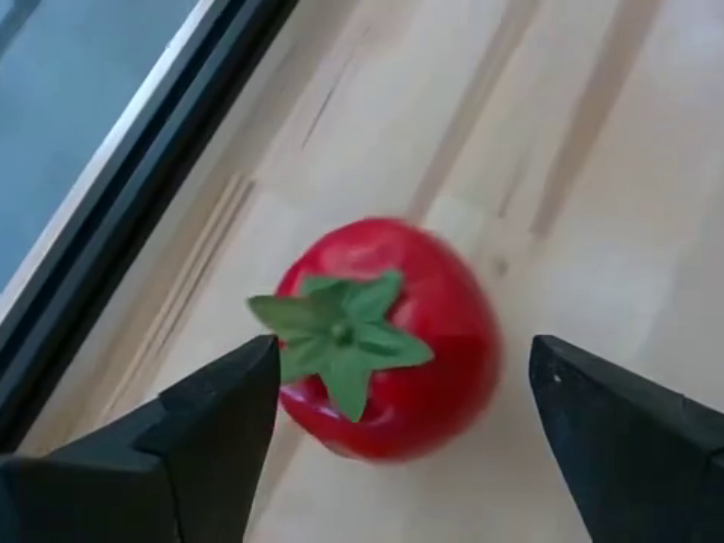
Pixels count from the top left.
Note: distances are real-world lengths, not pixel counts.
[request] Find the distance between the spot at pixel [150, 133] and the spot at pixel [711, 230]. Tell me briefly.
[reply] I'd say 21.1 cm.
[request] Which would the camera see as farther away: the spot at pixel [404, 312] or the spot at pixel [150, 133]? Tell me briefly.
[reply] The spot at pixel [150, 133] is the more distant one.
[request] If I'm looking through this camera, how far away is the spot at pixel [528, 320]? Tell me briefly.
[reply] Looks like 17.2 cm.
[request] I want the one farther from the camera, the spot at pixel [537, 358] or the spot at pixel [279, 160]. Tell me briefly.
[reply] The spot at pixel [279, 160] is farther.
